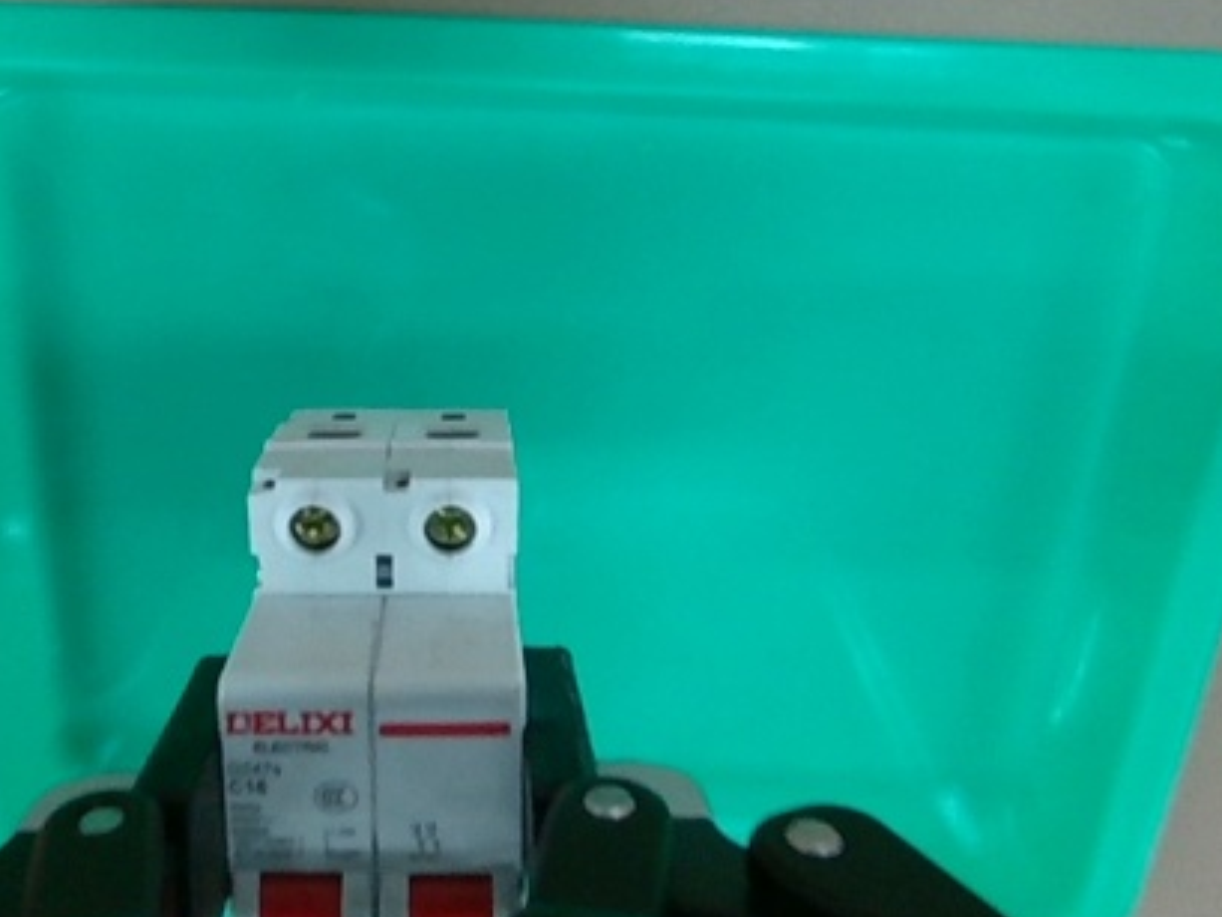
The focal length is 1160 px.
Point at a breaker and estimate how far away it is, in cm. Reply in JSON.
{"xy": [374, 673], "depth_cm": 14.0}
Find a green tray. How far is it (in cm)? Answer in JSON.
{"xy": [891, 353], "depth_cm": 29.2}
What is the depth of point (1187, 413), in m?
0.273
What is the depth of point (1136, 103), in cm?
24.3
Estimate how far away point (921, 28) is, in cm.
26.5
